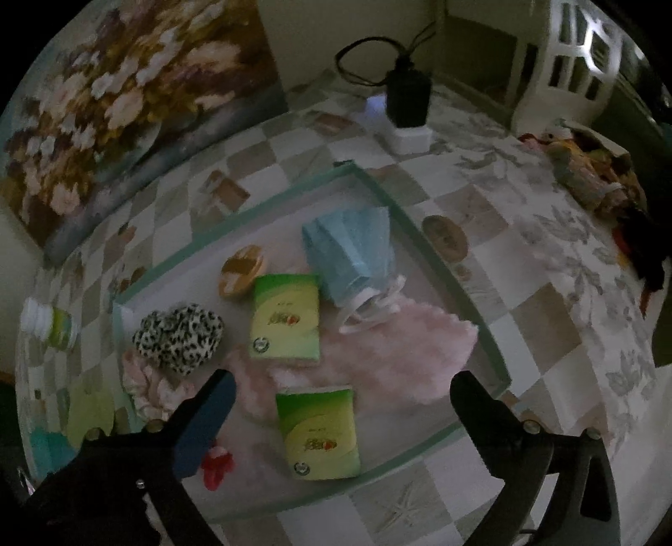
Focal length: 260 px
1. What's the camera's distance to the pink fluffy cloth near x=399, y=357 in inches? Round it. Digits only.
6
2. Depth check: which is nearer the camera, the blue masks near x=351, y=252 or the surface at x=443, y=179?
blue masks near x=351, y=252
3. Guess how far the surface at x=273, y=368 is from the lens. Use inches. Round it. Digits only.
7
